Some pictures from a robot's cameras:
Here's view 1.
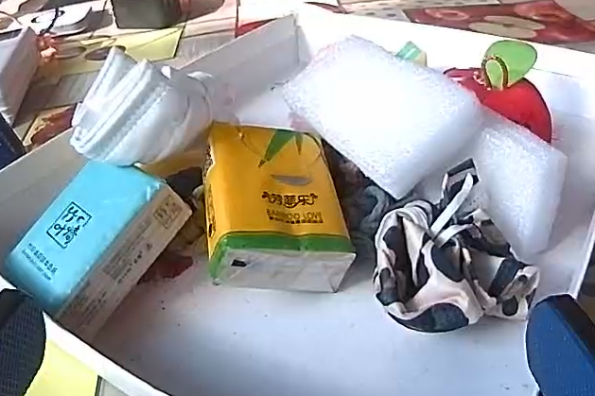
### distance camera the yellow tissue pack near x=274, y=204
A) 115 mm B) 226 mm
B

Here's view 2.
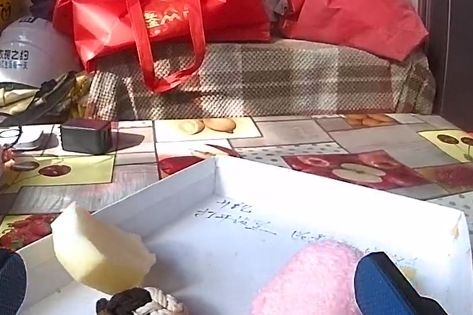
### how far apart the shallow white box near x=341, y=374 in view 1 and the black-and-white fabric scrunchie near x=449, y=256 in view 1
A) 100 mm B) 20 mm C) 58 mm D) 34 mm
C

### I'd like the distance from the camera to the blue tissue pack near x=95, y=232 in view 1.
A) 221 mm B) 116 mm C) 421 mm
A

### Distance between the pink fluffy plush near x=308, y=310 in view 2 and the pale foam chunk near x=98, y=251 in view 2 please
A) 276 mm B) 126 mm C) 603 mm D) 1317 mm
B

